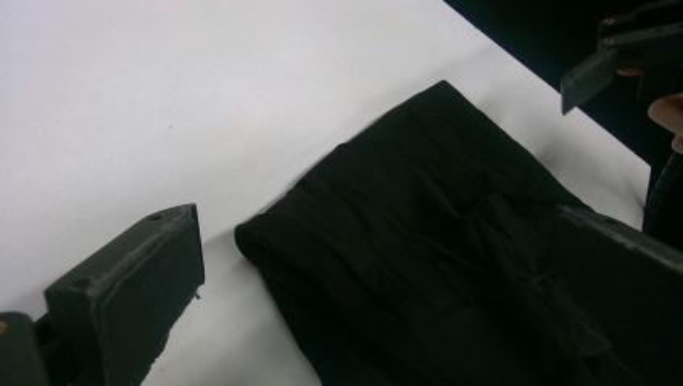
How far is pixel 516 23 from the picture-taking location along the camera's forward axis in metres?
0.441

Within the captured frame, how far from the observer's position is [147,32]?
0.634 feet

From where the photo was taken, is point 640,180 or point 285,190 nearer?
point 285,190

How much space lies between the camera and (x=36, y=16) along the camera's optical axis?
169mm

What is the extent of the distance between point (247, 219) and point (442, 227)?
0.339 feet

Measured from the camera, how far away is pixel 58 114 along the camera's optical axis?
14.5 cm

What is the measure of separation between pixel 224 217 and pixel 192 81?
8.5cm

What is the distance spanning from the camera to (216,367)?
115mm

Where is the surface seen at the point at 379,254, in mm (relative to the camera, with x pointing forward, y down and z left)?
(162, 29, -17)

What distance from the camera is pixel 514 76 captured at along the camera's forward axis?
37.0 centimetres

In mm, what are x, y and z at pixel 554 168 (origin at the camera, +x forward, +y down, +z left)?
(292, -21, -179)

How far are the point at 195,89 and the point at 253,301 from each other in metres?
0.117

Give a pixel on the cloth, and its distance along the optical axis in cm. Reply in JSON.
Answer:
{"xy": [419, 242], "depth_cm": 17.9}

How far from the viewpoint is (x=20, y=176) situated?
0.126 meters

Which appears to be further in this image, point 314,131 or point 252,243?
point 314,131

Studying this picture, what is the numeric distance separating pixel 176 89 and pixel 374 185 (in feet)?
0.374

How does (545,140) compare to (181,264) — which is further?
(545,140)

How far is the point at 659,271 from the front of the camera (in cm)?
6.0
